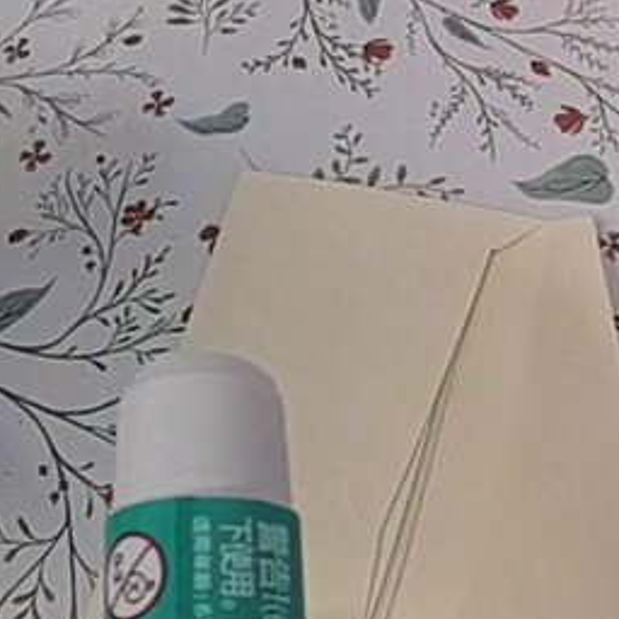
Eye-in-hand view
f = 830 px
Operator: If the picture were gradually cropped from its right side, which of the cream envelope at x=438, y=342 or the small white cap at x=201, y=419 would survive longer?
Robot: the small white cap
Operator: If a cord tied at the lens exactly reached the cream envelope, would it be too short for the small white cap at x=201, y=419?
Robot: no
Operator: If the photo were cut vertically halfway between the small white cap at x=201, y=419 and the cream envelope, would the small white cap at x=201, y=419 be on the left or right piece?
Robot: left
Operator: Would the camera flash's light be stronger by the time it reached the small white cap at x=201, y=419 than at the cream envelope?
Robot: yes
